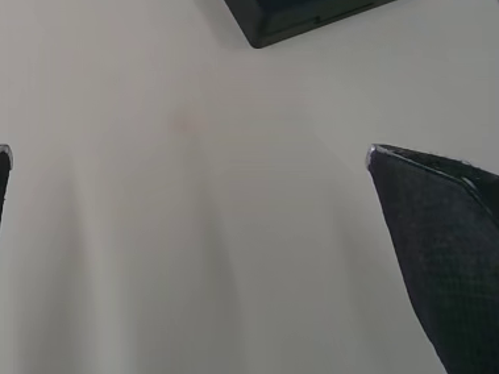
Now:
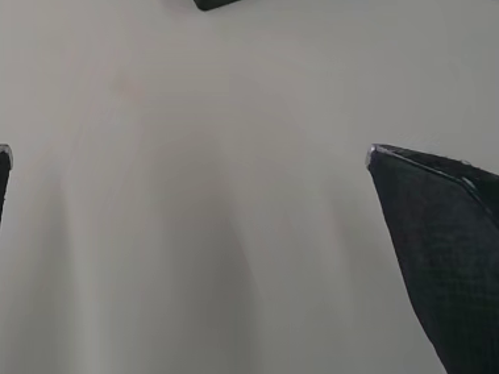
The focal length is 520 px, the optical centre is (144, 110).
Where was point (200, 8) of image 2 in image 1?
[253, 46]
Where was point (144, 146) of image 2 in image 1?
[205, 187]
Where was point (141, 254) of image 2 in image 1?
[208, 295]
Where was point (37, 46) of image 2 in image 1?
[97, 87]
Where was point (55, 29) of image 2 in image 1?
[114, 69]
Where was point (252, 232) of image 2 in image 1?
[314, 272]
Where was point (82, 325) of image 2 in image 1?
[154, 366]
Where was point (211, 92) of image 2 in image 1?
[268, 131]
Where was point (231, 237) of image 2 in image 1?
[294, 277]
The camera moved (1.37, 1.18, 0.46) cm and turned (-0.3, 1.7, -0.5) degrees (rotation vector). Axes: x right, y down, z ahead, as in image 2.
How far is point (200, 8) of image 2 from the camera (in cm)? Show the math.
Same point in image 1: (253, 46)
Lens distortion: small
With the camera's turn undone = (253, 46) rotated by (0.3, -1.7, 0.5) degrees = (238, 44)
Shift in x = 238 - 200 = 38 px
Pixels from centre = 238 - 144 = 94 px
Depth = (focal length · move right - pixels from centre · move ahead) / shift = (520 · 1.37 - 94 · 0.46) / 38 = (712.4 - 43.24) / 38 = 669.16 / 38 = 17.6 cm
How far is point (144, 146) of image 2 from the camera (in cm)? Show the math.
Same point in image 1: (205, 187)
Lens distortion: small
With the camera's turn undone = (205, 187) rotated by (0.3, -1.7, 0.5) degrees = (189, 184)
Shift in x = 189 - 144 = 45 px
Pixels from centre = 189 - 144 = 45 px
Depth = (focal length · move right - pixels from centre · move ahead) / shift = (520 · 1.37 - 45 · 0.46) / 45 = (712.4 - 20.7) / 45 = 691.7 / 45 = 15.4 cm
